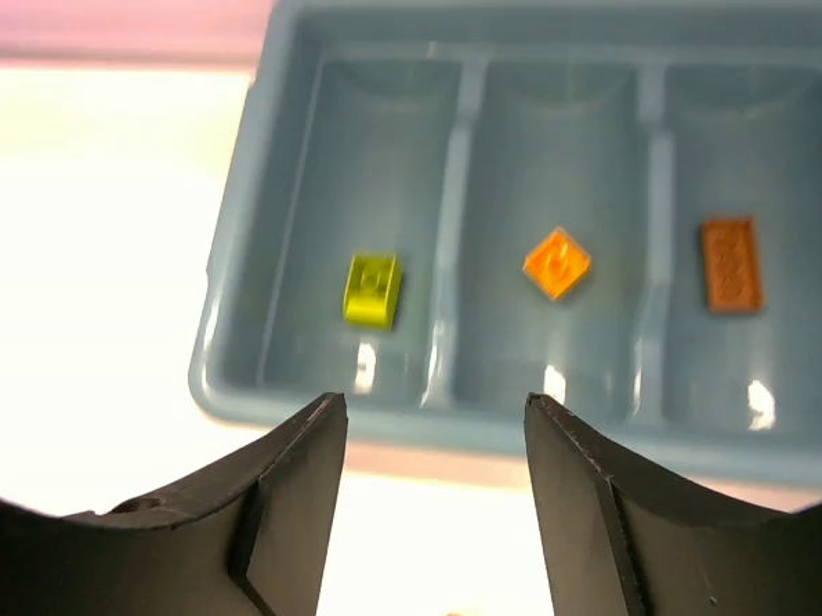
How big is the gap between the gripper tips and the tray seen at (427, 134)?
My estimate: 318 mm.
